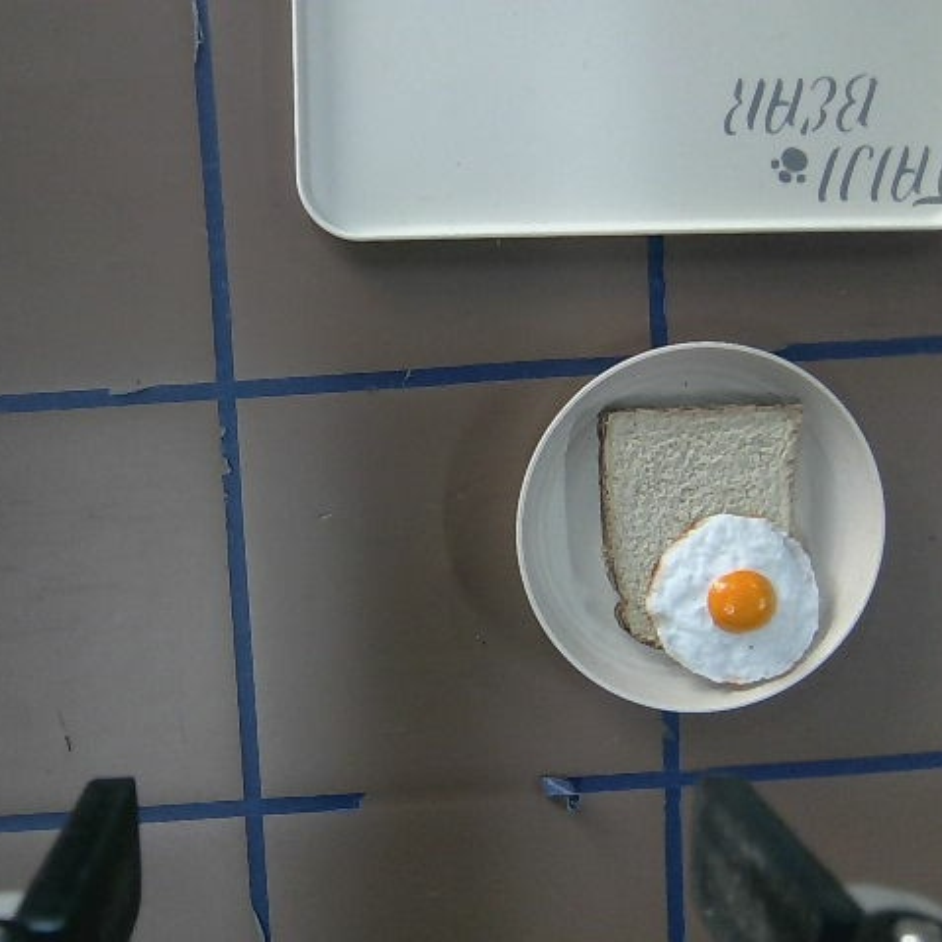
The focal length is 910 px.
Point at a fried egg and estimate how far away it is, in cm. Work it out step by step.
Position in the image: (734, 597)
Opposite edges: (648, 598), (817, 598)
Apparent size = 817 - 648 = 169 px
Actual size ≈ 9.2 cm
Distance = focal length × actual size / apparent size = 910 × 9.2 / 169 = 49.5 cm
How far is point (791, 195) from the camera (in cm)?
50.0
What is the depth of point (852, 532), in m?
0.498
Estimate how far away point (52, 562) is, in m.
0.512
